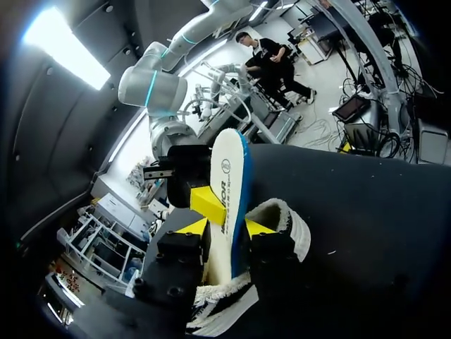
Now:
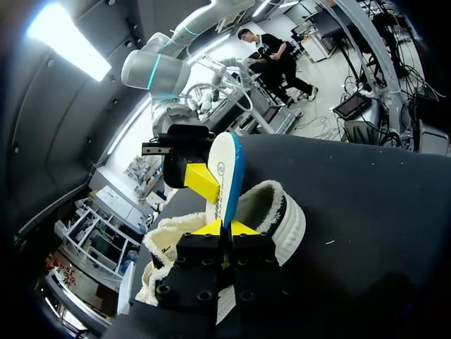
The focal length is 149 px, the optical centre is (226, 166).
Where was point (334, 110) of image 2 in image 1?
[333, 113]
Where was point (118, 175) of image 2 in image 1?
[120, 183]
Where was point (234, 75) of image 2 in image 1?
[233, 81]
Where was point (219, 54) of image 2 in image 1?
[217, 60]
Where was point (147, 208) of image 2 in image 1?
[150, 216]
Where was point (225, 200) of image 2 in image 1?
moved
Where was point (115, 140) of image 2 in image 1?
[116, 148]
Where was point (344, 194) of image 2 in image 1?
[345, 207]
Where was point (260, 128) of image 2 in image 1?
[260, 133]
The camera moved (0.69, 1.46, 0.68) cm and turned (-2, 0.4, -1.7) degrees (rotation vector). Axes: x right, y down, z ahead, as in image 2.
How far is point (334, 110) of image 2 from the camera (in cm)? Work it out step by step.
Same point in image 1: (333, 113)
Lens distortion: too large to triangulate
Depth ~ 74.7 cm
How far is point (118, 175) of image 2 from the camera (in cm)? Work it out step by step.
Same point in image 1: (120, 183)
Lens distortion: too large to triangulate
Depth ~ 382.8 cm
